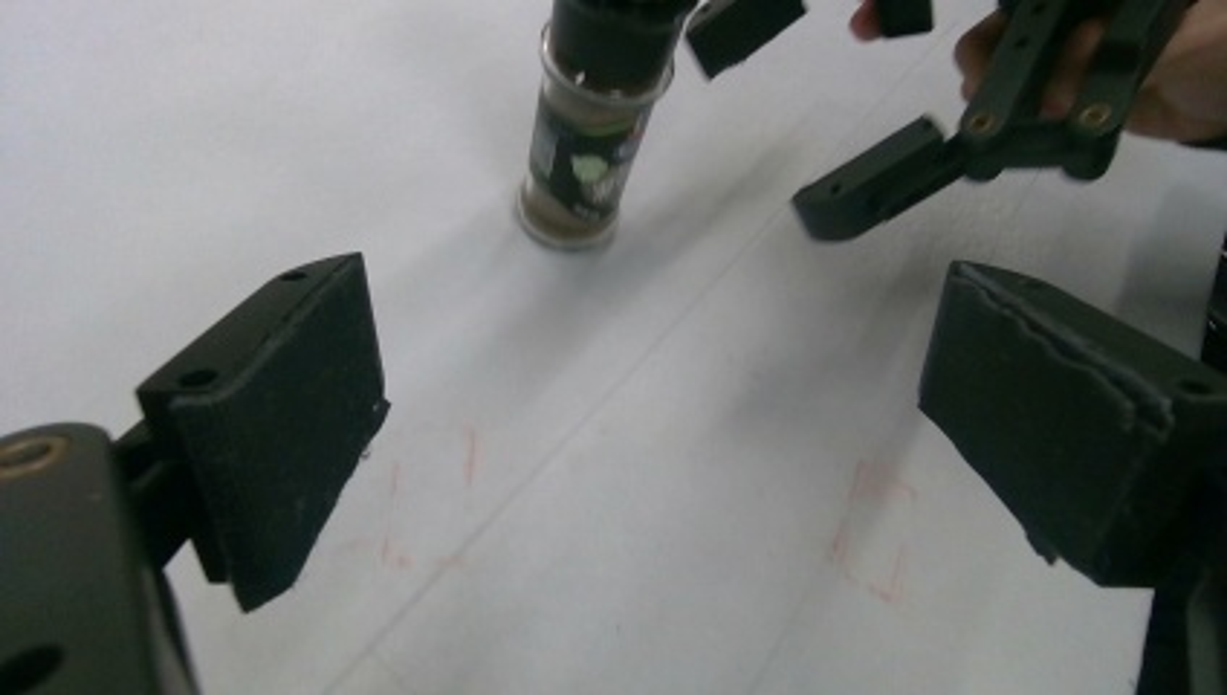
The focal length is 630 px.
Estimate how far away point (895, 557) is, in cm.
21.5
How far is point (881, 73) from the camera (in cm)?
36.7
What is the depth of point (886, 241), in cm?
29.4
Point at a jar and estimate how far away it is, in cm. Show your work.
Location: (588, 149)
Opposite edges: (539, 97), (644, 130)
Size in pixels = sqrt((644 - 539)**2 + (130 - 97)**2) = 110 px
Physical size ~ 3.5 cm
Distance from the camera = focal length * physical size / size in pixels = 630 * 3.5 / 110 = 20.0 cm
